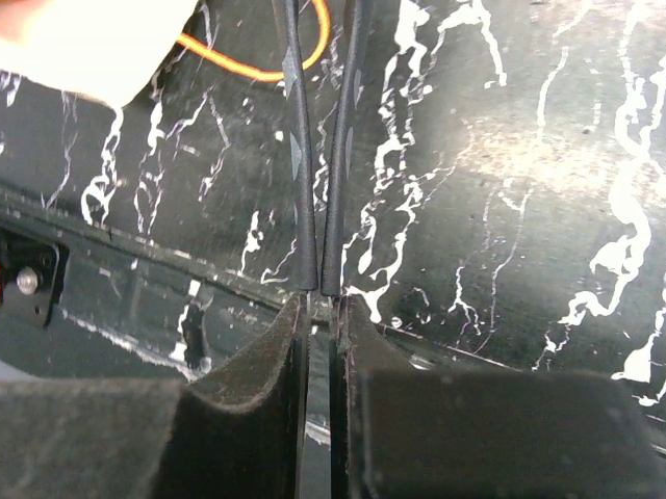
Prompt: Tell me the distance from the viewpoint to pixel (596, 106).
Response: 24.1 cm from the camera.

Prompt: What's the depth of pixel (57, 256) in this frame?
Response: About 35.2 cm.

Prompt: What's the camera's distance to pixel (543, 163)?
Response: 25.0 cm or so.

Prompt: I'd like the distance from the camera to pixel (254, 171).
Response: Its depth is about 30.4 cm.

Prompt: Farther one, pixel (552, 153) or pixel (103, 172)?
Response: Pixel (103, 172) is the more distant one.

